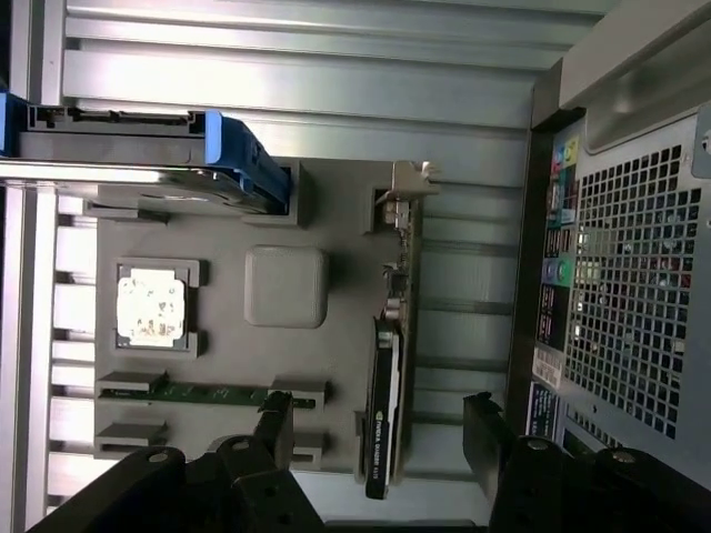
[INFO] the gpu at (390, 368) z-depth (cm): 22
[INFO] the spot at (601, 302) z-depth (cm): 22
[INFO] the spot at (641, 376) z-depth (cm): 18
